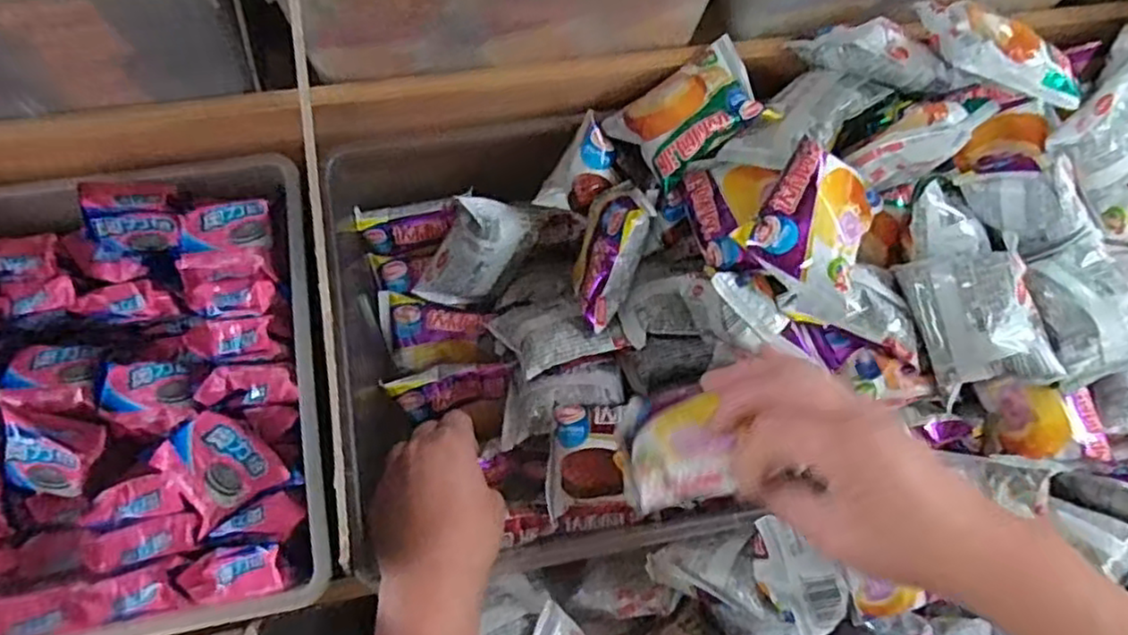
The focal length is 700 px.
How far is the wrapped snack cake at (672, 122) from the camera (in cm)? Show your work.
Endpoints: (606, 135), (734, 44)
Physical size ≈ 10.9 cm
Size in the image = √((734 − 606)² + (135 − 44)²) = 157 px
Depth = focal length × physical size / size in the image = 700 × 10.9 / 157 = 48.6 cm
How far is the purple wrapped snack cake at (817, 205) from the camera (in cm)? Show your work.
Endpoints: (836, 156), (785, 277)
Physical size ≈ 8.0 cm
Size in the image = √((836 − 785)² + (277 − 156)²) = 131 px
Depth = focal length × physical size / size in the image = 700 × 8.0 / 131 = 42.7 cm
